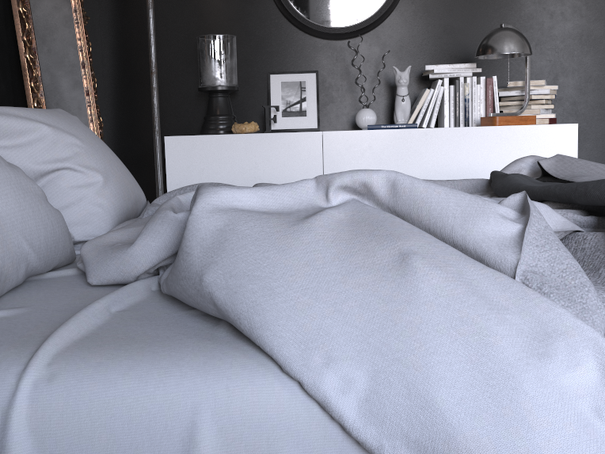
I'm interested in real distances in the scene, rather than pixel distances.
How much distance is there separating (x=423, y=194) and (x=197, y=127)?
3663mm

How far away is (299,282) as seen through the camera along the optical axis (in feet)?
3.43

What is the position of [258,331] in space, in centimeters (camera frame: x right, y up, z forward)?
(-6, -15, 100)

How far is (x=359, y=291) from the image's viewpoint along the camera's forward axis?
103cm

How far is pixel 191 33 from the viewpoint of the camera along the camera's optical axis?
4643 millimetres

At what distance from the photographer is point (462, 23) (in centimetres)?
462

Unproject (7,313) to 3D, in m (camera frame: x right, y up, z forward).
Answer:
(-0.53, -0.15, 1.25)

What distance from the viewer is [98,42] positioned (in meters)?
4.62

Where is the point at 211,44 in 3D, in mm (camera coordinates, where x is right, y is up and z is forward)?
(-567, 1140, 4361)

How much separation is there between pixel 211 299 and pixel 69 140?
1.10 meters

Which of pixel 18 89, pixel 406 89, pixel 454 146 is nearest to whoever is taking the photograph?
pixel 18 89

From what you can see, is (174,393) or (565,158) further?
(565,158)

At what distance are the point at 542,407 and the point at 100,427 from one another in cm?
58

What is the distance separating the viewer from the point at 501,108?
4.50m

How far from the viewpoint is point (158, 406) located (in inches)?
38.0

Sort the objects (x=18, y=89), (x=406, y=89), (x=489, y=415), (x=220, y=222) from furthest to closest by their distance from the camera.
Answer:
(x=406, y=89)
(x=18, y=89)
(x=220, y=222)
(x=489, y=415)

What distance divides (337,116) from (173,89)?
3.67ft

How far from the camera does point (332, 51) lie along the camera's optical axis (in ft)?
15.3

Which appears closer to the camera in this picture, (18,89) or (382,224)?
(382,224)

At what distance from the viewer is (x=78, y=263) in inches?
62.4

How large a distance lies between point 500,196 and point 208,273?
108cm

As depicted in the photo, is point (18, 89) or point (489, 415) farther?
point (18, 89)

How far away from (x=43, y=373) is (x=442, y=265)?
0.60 meters
